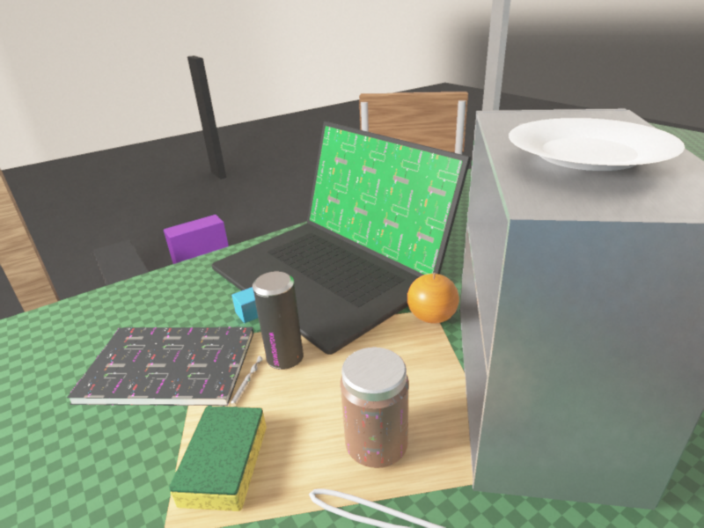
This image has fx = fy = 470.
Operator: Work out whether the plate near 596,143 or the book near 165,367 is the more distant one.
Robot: book
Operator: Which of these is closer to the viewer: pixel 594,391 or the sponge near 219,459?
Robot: pixel 594,391
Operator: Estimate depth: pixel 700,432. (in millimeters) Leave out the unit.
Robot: 537
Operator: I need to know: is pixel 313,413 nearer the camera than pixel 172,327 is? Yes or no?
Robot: yes
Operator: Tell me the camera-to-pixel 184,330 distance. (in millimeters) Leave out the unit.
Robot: 723
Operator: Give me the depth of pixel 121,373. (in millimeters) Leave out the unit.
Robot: 648
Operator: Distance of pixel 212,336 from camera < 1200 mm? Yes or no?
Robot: yes
